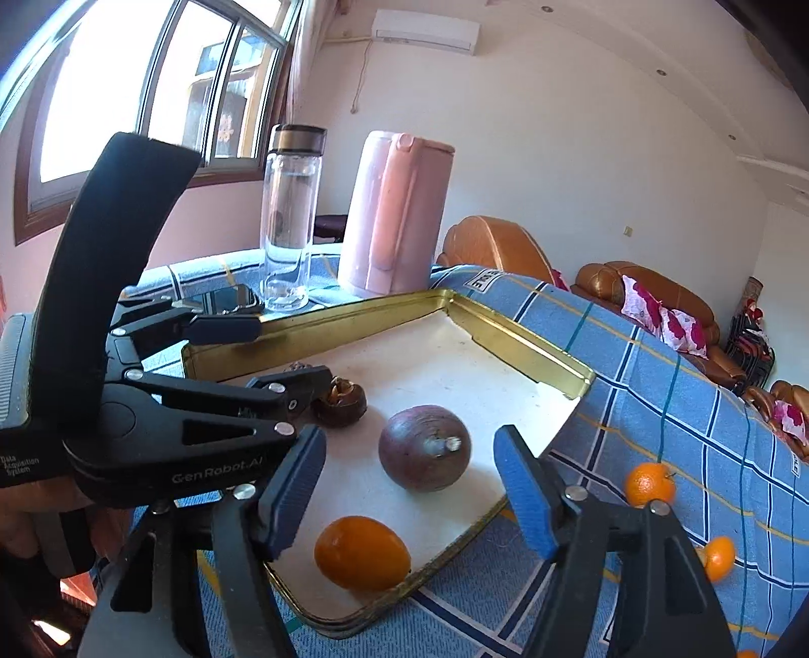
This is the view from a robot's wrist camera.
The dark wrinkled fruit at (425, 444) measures 5 cm across.
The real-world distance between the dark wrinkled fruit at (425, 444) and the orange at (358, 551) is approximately 6 cm.
